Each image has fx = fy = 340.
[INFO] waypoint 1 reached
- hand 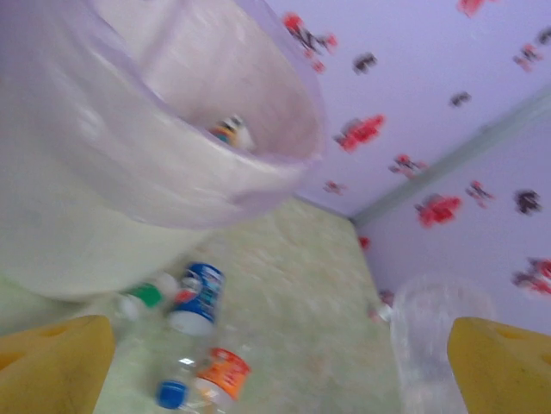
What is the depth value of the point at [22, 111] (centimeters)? 20.3 cm.
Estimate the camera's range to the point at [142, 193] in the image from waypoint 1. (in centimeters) 22.2 cm.
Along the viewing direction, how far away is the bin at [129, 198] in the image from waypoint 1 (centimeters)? 22.8 cm.
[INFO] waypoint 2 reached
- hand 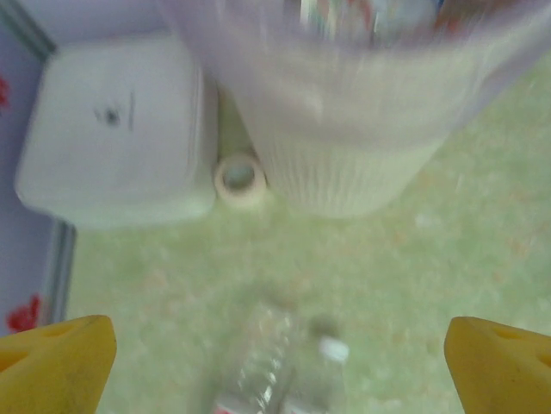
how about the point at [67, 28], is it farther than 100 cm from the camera No.
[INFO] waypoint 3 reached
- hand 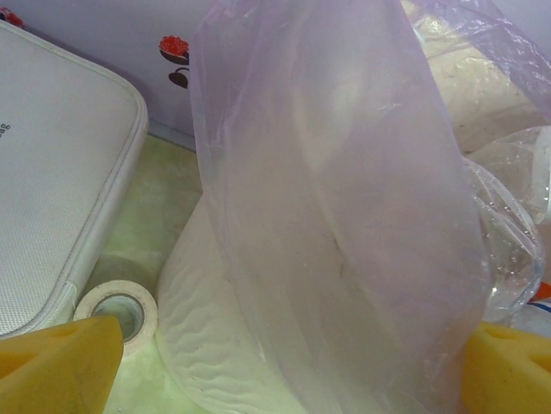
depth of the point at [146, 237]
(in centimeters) 36.6 cm.
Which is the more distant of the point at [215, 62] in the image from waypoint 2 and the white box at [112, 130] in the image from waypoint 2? The white box at [112, 130] in the image from waypoint 2.
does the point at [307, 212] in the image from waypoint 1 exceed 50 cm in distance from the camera Yes.
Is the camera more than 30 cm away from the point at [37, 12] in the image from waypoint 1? No.
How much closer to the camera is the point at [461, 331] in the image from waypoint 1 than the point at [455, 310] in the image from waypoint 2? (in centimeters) 30.8 cm.
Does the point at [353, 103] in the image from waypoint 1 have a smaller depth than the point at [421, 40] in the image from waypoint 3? No.
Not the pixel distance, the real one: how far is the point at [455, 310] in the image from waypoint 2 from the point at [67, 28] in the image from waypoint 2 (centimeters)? 68.0 cm.
